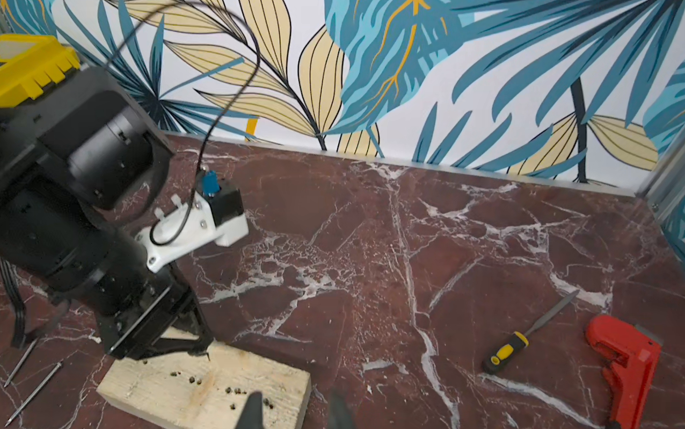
Operator: i need the depth for point (14, 376)
[A] 37.4cm
[B] 19.9cm
[C] 10.6cm
Robot: [A]
Operator: i need the depth for the red wrench near (622, 377)
[A] 89.3cm
[B] 195.8cm
[C] 429.5cm
[D] 40.7cm
Robot: [D]
Operator: i need the depth for point (53, 406)
[A] 35.9cm
[B] 59.2cm
Robot: [A]
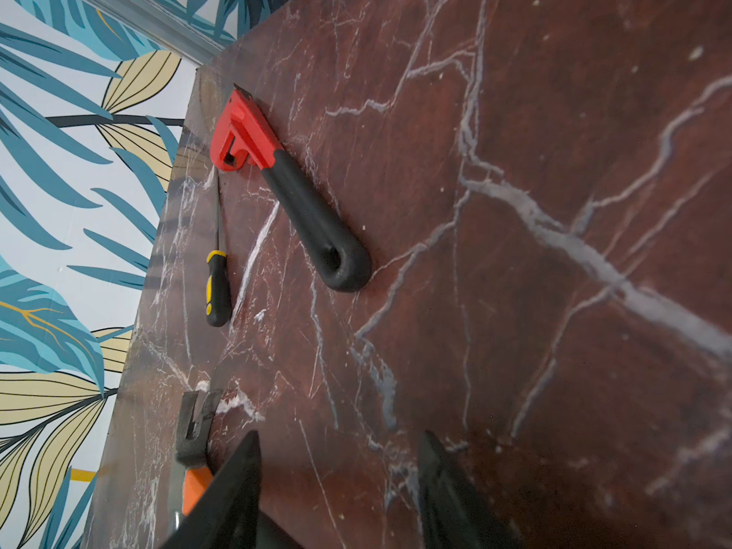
Operator: i need the depth for the slim yellow-and-black screwdriver near (218, 289)
[A] 37.8cm
[B] 23.0cm
Robot: [B]
Operator: i need the depth for point (454, 47)
[A] 20.0cm
[B] 30.6cm
[C] 46.8cm
[D] 13.1cm
Robot: [D]
Operator: i need the depth for the red-headed wrench near (299, 209)
[A] 16.1cm
[B] 33.7cm
Robot: [A]
